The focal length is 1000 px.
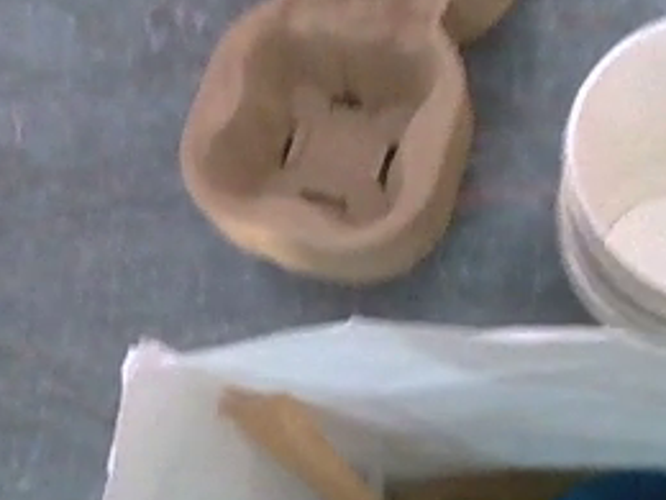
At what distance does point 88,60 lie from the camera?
0.518m

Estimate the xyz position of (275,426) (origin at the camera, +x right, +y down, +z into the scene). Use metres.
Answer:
(-0.013, 0.038, 0.220)

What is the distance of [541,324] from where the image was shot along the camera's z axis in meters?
0.430

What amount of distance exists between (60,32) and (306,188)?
19.1cm

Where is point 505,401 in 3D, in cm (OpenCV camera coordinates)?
(3.7, 3.2, 22.1)

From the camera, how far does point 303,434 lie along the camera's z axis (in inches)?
8.85

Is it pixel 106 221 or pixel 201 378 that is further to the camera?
pixel 106 221

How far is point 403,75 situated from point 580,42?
106 mm

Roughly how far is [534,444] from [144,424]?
0.154 m

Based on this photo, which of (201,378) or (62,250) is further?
(62,250)

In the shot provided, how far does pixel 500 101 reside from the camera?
1.526 ft

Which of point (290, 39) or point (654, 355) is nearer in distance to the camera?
point (654, 355)

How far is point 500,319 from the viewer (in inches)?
17.07

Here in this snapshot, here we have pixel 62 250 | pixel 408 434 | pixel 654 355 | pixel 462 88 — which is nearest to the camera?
pixel 654 355

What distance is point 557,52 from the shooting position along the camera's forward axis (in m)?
0.468

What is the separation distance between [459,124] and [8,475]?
10.10 inches

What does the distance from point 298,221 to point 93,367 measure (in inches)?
5.66

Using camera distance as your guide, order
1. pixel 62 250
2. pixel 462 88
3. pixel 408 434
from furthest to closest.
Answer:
pixel 62 250 → pixel 462 88 → pixel 408 434

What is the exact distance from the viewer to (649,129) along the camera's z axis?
32.6 cm

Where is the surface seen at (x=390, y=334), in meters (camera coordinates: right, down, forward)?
(0.010, 0.015, 0.180)

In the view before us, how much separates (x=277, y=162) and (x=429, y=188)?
85 mm

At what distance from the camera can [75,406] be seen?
0.458 m

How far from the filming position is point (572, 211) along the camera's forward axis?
0.923 feet
